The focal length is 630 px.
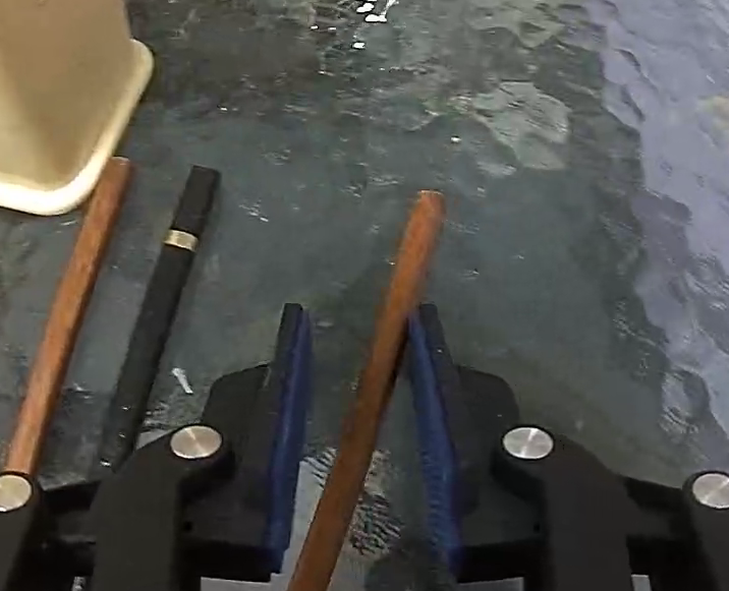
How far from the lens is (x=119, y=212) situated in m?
0.149

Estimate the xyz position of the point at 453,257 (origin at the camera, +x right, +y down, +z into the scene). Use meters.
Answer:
(0.021, -0.009, 0.147)

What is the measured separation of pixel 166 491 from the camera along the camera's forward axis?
0.074m

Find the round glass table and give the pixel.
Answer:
(560, 15)

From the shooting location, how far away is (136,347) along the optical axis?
13.2 centimetres

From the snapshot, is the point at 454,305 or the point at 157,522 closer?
the point at 157,522

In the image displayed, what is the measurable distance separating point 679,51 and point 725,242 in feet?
0.253

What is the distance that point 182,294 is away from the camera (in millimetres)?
141

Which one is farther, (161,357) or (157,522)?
(161,357)

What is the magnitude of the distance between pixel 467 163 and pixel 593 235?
0.124 feet

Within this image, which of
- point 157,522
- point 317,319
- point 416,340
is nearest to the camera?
point 157,522

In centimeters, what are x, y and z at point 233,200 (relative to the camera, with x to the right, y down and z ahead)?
(-3.3, -2.3, 15.2)

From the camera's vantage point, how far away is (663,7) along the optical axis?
194 mm

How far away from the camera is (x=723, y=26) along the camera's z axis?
0.630 feet

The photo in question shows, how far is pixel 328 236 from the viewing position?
0.149 meters

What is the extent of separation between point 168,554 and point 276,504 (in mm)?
18

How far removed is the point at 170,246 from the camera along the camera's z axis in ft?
0.458

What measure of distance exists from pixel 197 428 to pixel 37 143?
8.7 centimetres
